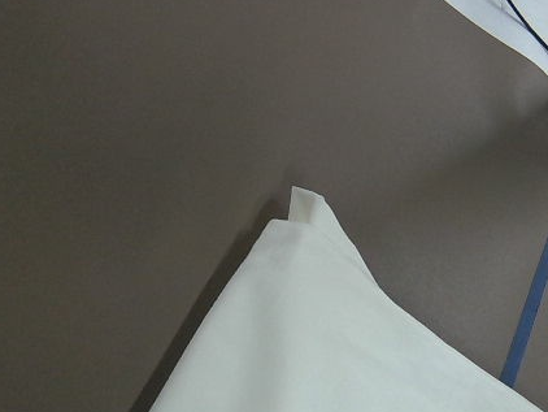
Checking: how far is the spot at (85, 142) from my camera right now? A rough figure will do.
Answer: 12in
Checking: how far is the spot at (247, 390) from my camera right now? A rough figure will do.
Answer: 12in
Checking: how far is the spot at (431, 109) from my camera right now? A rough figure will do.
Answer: 15in
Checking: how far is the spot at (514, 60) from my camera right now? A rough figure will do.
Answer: 17in
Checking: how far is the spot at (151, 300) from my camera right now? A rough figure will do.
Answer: 11in
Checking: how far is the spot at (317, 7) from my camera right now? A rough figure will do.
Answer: 15in
